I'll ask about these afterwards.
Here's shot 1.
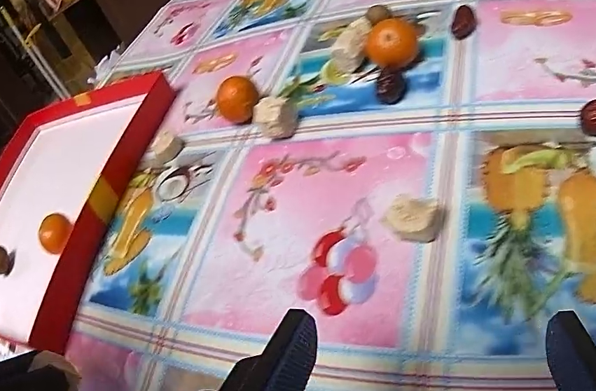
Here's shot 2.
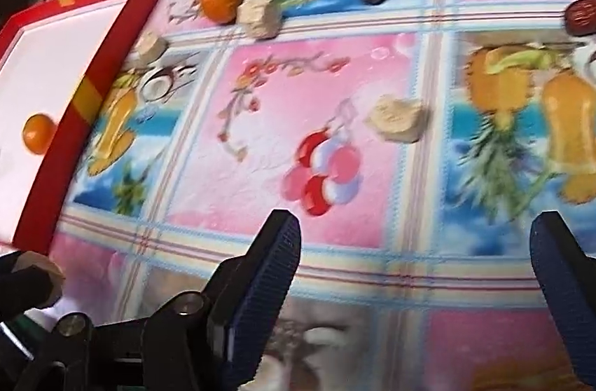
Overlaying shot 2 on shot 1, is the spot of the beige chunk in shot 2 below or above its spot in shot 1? Above.
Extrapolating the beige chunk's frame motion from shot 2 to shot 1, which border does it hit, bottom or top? Bottom.
